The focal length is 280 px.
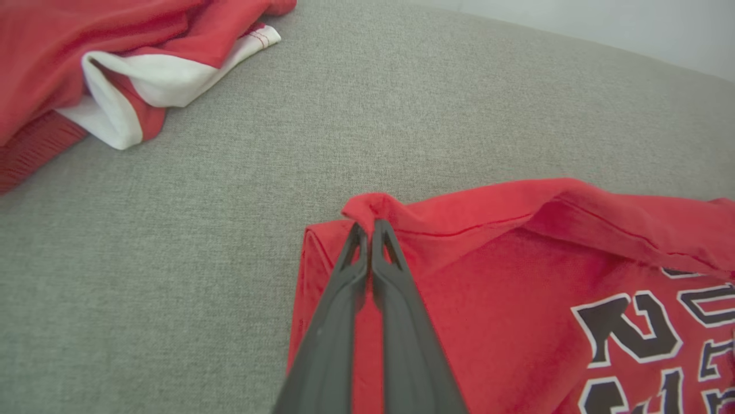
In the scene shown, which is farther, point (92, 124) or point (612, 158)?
point (612, 158)

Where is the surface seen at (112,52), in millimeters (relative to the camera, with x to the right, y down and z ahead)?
(-120, -68, 127)

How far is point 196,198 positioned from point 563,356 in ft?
0.661

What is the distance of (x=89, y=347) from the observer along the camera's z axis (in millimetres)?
112

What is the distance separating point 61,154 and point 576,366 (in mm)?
288

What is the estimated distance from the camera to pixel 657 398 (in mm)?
133

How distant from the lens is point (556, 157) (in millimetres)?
191

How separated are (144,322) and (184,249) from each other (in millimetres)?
34

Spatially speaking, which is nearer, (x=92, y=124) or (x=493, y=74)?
(x=92, y=124)

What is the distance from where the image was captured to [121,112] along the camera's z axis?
5.02 inches

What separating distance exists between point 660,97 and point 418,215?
0.332 m

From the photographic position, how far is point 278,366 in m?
0.119

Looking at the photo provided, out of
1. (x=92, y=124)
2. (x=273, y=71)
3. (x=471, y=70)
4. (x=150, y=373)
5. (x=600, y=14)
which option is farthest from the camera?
(x=600, y=14)

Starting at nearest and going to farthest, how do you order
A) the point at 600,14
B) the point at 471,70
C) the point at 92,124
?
the point at 92,124 → the point at 471,70 → the point at 600,14

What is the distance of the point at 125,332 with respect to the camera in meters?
0.116

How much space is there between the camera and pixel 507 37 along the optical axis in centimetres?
26.2

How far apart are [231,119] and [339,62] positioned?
0.086 meters

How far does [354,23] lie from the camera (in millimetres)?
226

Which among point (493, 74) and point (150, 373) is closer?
point (150, 373)

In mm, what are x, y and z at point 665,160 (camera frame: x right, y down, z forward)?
(243, -29, 214)

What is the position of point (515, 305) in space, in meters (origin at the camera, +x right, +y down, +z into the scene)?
(0.078, 0.056, 0.143)

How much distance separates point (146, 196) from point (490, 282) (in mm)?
180

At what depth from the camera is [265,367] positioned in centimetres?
11.8
